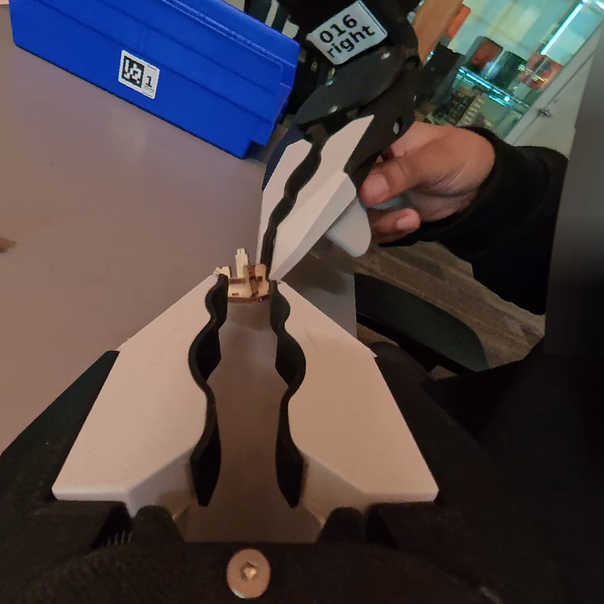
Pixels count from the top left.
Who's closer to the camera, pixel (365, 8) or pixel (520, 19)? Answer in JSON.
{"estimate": "pixel (365, 8)"}
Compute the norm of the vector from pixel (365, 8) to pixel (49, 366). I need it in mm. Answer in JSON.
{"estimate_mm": 251}
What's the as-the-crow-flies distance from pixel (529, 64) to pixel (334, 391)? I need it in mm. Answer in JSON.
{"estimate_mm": 5853}
